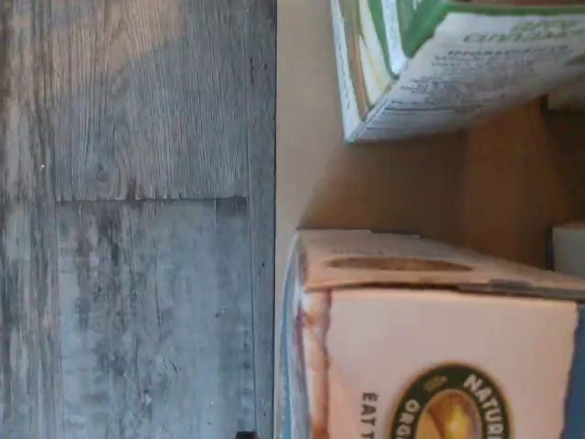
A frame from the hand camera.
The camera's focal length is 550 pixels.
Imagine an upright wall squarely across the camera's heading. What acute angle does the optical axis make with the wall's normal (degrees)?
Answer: 87 degrees.
